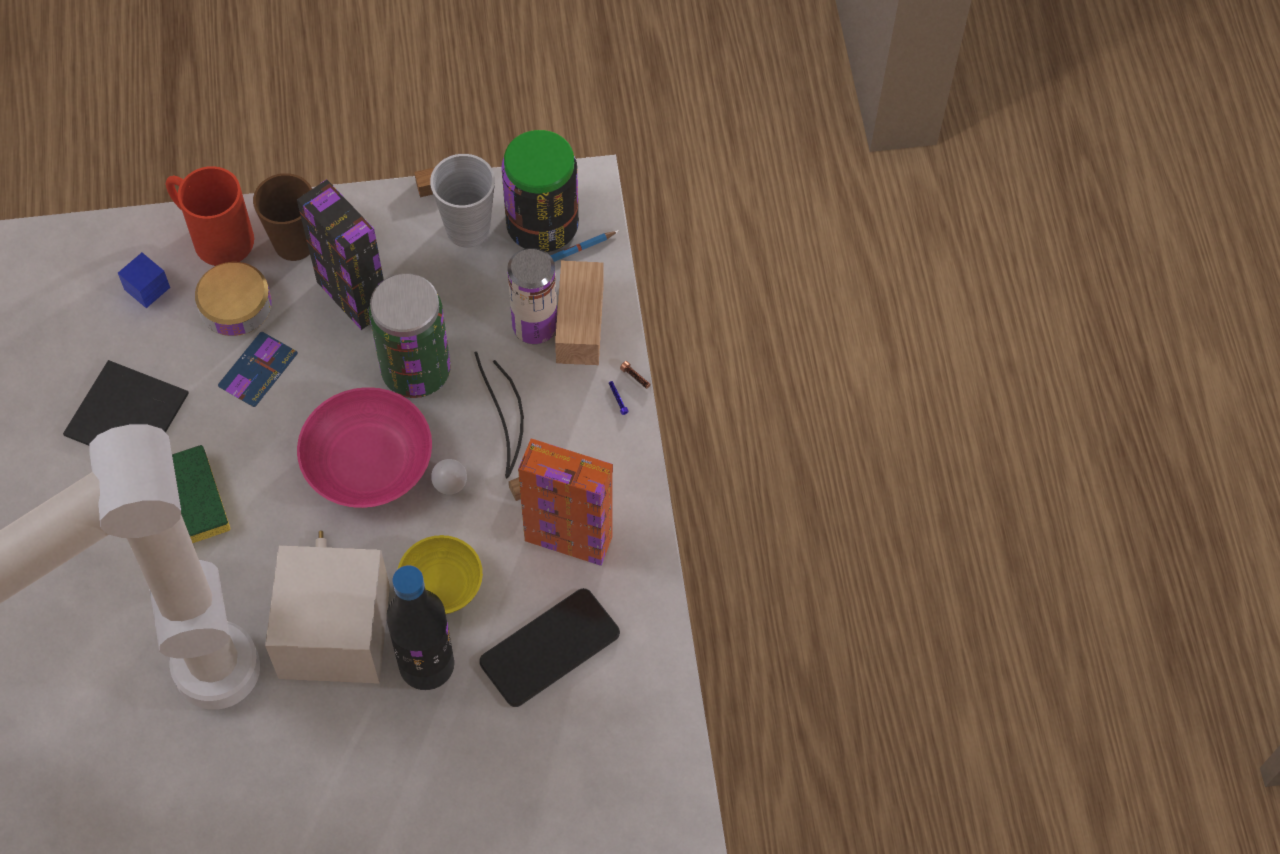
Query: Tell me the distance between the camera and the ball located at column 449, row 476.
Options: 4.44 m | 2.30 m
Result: 2.30 m
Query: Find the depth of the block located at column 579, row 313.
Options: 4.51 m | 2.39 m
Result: 2.39 m
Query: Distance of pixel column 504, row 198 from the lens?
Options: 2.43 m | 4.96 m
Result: 2.43 m
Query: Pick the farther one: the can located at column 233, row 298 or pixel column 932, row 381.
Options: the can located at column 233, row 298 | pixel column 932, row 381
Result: pixel column 932, row 381
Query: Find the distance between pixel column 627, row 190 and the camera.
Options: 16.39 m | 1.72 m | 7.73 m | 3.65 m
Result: 3.65 m
